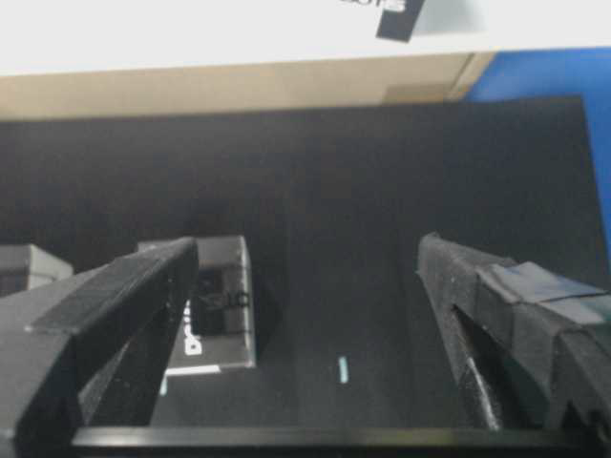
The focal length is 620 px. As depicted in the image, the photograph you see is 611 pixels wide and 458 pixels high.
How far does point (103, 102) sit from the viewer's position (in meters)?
0.34

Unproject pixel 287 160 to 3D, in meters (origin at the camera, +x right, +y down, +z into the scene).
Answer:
(-0.008, -0.045, 0.358)

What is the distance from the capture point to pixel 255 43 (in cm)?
26.1

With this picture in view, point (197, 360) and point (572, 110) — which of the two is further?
point (572, 110)

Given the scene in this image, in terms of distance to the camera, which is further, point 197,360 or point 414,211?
point 414,211

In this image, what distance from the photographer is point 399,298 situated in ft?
1.12

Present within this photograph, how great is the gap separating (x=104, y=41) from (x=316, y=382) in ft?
0.64

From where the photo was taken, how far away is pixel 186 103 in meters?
0.35

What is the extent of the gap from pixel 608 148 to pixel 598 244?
77 millimetres

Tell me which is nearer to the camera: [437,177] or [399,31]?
[399,31]

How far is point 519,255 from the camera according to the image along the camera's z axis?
1.139 feet

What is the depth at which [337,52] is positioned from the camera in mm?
263

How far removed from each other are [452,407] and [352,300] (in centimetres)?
7.7

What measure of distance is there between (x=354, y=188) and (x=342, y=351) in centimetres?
9.2

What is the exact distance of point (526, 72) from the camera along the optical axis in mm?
403

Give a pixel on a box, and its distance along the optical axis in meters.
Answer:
(216, 306), 0.282 meters

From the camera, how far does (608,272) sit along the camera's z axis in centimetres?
34.6

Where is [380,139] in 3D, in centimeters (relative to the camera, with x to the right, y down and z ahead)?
(4.6, -5.7, 36.2)
